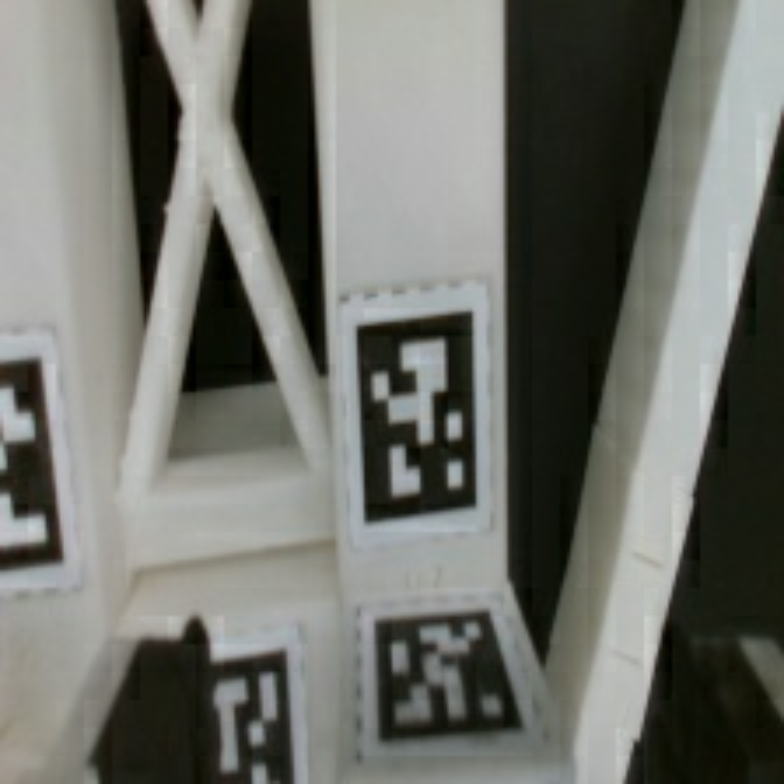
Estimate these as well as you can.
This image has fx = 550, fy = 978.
the black-and-white square tag at pixel (414, 376) grasp width = 2.4 cm
